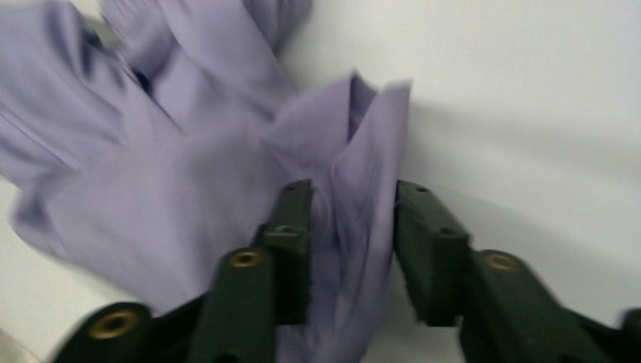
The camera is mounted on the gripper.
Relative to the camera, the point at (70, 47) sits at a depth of 192mm.
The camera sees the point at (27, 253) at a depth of 188mm.
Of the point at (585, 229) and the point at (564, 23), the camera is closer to the point at (585, 229).
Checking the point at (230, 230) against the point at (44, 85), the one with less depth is the point at (230, 230).
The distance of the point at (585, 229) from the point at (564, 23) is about 96mm.
